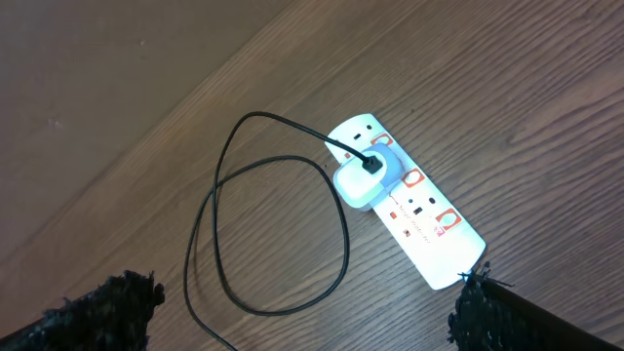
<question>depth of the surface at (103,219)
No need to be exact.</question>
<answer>55 centimeters</answer>
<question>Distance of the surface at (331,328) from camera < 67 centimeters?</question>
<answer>yes</answer>
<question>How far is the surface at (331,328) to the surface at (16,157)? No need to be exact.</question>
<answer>55 centimeters</answer>
